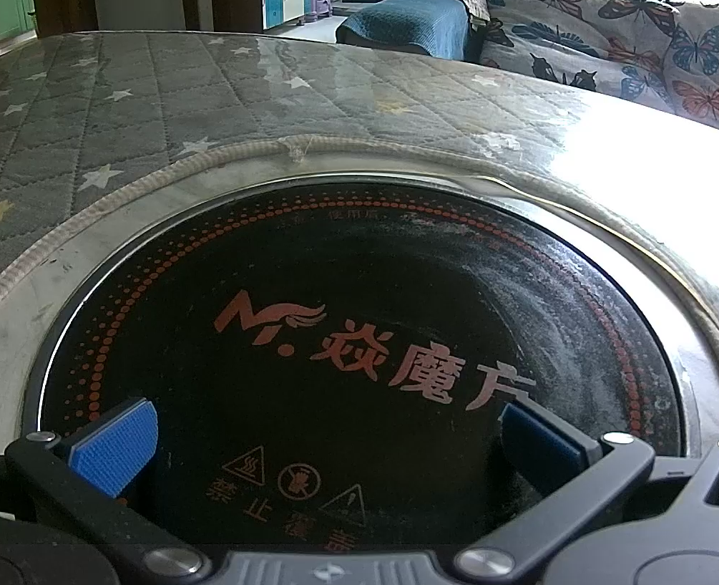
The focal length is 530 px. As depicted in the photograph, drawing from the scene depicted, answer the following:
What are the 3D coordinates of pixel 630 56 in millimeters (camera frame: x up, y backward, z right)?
(690, -1320, 815)

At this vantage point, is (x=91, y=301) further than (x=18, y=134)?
No

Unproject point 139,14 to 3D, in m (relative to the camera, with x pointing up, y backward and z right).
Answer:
(1.387, -2.232, -1.081)

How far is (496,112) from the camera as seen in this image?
0.34 m

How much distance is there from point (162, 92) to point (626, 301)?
1.119ft

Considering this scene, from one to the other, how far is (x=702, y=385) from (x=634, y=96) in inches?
55.37

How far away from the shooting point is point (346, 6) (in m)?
3.71

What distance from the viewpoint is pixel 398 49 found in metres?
1.07

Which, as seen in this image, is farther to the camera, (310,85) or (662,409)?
(310,85)

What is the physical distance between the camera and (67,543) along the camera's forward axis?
0.187 ft

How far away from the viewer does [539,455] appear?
11.0 cm

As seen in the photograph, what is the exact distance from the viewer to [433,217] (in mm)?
244

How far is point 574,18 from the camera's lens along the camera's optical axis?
134.8 cm

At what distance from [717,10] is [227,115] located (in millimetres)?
1620

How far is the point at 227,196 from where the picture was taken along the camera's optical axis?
253mm

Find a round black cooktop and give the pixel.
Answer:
(372, 327)

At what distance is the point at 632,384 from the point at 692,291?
2.69 inches

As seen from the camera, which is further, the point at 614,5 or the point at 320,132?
the point at 614,5
